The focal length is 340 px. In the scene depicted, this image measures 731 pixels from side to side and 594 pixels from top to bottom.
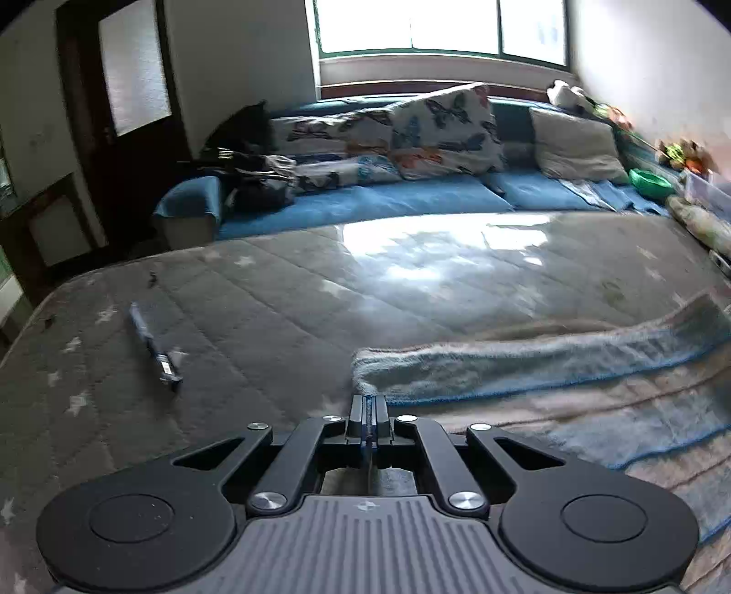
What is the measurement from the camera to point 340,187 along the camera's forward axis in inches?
54.08

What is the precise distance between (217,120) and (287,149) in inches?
21.37

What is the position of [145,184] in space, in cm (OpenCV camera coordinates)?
(-150.2, -90.3, 178.3)

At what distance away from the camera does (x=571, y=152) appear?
1.467 meters

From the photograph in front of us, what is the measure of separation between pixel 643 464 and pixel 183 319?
346 mm

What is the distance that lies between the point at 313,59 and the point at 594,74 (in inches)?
82.62

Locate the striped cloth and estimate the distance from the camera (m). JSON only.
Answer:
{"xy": [571, 402], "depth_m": 0.171}

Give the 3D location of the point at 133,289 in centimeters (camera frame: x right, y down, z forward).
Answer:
(-26.2, -3.4, 30.9)

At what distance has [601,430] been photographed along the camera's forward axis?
0.503ft

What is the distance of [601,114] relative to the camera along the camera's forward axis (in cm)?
148.5

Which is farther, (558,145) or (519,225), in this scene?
(558,145)

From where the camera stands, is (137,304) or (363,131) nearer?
(137,304)

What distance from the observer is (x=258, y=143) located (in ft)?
4.686

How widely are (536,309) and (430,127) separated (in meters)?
1.515

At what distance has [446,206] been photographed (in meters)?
1.155

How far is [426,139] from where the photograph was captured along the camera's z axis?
4.775ft

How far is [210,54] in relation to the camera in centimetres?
125.5

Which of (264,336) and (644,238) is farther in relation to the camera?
(644,238)

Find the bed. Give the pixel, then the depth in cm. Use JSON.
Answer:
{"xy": [274, 293], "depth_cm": 27.7}
